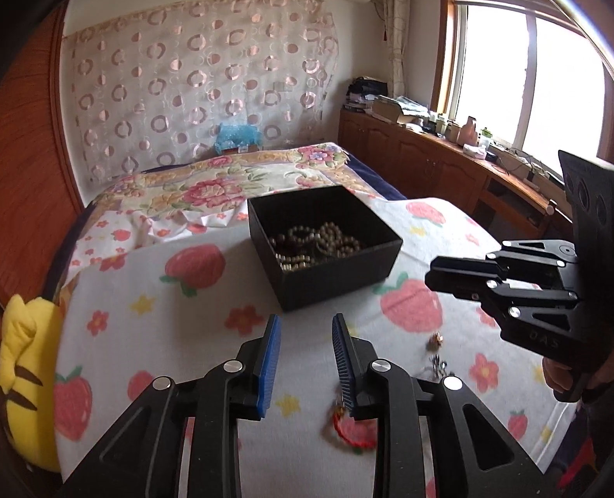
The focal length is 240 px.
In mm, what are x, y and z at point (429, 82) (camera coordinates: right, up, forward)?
(1005, 1401, 1424)

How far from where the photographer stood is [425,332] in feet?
0.68

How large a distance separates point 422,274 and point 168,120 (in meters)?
1.98

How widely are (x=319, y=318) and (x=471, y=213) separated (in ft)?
4.42

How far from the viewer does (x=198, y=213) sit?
2.628 ft

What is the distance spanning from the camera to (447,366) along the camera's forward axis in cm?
17.5

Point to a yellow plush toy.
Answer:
(24, 382)

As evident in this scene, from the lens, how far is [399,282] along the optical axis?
0.842 ft

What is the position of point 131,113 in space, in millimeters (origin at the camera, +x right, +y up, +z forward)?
(-1339, 1065, 1234)

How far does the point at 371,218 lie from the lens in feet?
0.86

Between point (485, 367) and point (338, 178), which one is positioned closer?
point (485, 367)

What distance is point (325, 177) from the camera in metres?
1.14

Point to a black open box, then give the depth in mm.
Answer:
(347, 265), 207 mm

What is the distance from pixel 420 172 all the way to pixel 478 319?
1457 mm

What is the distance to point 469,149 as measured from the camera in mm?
1059

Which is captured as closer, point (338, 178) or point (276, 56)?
point (338, 178)

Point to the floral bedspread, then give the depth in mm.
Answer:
[214, 188], 997 mm

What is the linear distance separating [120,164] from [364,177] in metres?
1.86

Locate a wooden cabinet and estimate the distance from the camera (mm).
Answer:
[444,168], 1238 mm

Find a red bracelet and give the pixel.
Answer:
(352, 430)

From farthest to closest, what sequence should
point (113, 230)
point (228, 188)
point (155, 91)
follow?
point (155, 91)
point (228, 188)
point (113, 230)

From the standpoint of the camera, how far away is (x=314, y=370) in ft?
0.57
